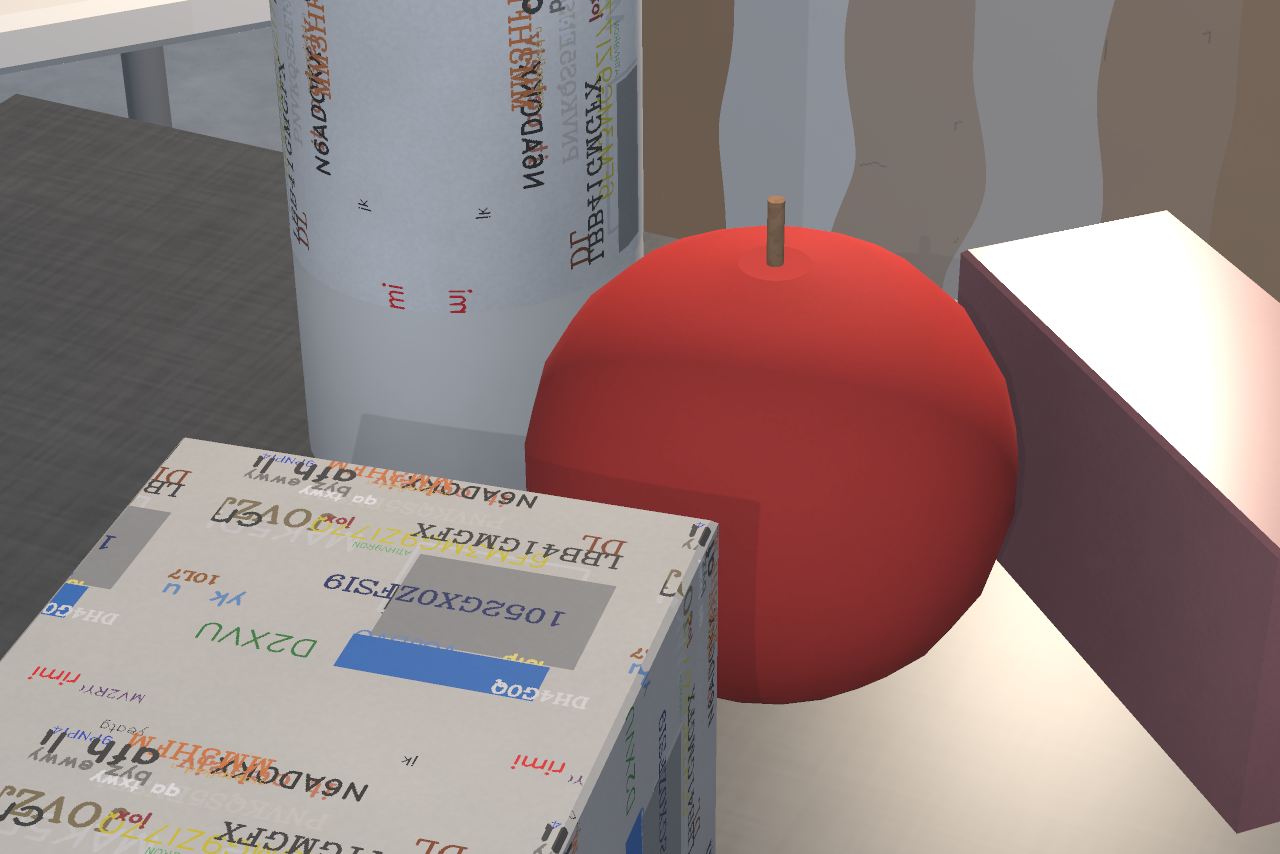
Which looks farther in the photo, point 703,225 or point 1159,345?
point 703,225

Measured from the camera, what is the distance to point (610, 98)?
409 mm

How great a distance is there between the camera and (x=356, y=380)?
0.428 m

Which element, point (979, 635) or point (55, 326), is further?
point (55, 326)

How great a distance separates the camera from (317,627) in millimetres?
290

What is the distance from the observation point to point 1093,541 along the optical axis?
38.9cm

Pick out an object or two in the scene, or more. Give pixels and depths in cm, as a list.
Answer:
- box [1149, 481]: 36.9 cm

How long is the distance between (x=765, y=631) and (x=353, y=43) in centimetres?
11.2

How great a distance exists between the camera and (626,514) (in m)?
0.309

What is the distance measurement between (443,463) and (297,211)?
0.158ft

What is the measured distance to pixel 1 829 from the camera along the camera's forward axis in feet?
0.858

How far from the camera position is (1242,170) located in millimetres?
710

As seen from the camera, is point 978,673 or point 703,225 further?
point 703,225

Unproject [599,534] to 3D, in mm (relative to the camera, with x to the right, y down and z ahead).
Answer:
(-5, 13, 305)

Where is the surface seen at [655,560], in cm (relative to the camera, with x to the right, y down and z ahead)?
(0.2, 1.6, 30.0)

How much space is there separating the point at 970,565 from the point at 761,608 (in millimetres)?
33

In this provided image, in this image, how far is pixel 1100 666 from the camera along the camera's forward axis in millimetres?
395

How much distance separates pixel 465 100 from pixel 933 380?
0.286 feet
